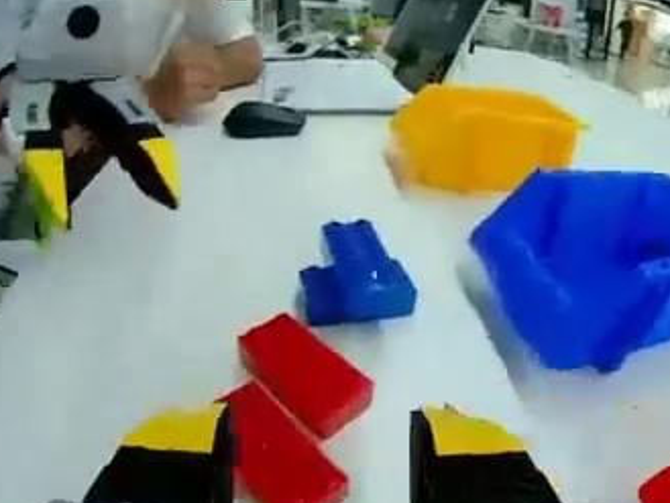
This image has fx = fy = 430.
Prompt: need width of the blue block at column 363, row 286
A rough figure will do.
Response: 58 millimetres

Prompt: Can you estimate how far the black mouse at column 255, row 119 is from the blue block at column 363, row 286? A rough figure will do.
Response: 322 millimetres

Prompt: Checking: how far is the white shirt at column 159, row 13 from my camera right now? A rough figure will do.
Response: 548 millimetres

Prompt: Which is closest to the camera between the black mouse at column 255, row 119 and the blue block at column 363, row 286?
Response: the blue block

